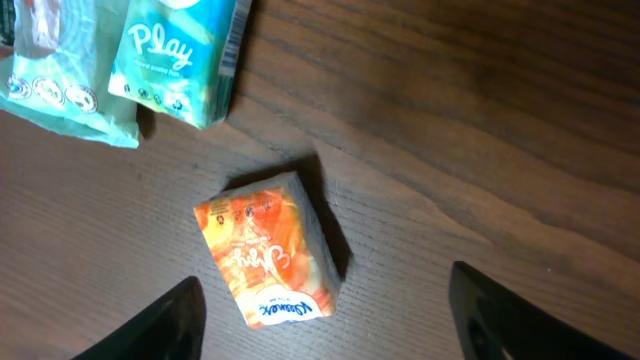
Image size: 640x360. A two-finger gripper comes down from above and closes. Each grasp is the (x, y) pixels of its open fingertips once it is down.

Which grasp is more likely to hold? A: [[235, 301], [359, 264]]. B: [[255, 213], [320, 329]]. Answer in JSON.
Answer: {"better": "A", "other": "finger_hits_object"}

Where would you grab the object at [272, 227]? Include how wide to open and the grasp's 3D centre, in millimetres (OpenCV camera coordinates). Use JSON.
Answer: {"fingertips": [[278, 158], [340, 306]], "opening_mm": 88, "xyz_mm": [-3, 30, 172]}

